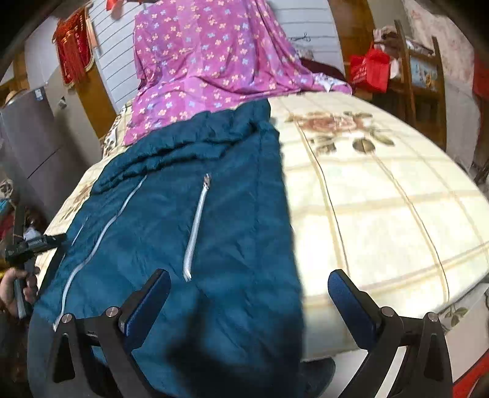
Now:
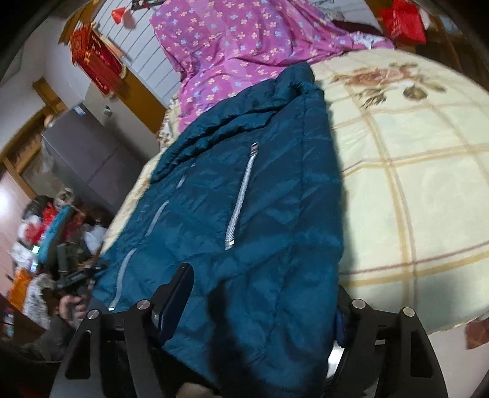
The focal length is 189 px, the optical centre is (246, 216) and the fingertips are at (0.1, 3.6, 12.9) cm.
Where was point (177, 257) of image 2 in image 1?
[131, 283]
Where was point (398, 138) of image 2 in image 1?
[342, 188]
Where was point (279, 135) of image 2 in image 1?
[233, 172]
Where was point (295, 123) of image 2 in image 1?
[250, 162]
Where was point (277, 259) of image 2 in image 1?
[242, 294]
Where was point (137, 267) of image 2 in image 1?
[86, 288]
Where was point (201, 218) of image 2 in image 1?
[155, 245]
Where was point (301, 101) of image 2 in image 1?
[257, 141]
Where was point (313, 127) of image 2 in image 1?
[267, 171]
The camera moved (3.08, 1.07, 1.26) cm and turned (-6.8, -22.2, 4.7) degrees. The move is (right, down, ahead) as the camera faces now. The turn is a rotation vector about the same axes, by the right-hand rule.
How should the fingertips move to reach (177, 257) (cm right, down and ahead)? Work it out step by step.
Match in image 1: (131, 283)
Lens distortion: too large to triangulate
Depth ≈ 18.0 cm
Right of the camera ≈ -7.0 cm
Down from the camera ≈ 4.2 cm
From the fingertips = (right, down, depth) − fingertips = (-7.0, 4.2, 18.0) − (0.1, 3.6, 12.9) = (-7.1, 0.6, 5.1) cm
Between the fingers? no
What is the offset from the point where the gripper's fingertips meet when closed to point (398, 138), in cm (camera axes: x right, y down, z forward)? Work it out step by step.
Match in image 1: (342, 188)
Lens distortion: too large to triangulate
Depth ≈ 13.3 cm
Right of the camera ≈ 15.5 cm
Down from the camera ≈ -8.0 cm
From the fingertips = (right, down, depth) − fingertips = (15.5, -8.0, 13.3) − (0.1, 3.6, 12.9) = (15.4, -11.6, 0.4) cm
Between the fingers? no
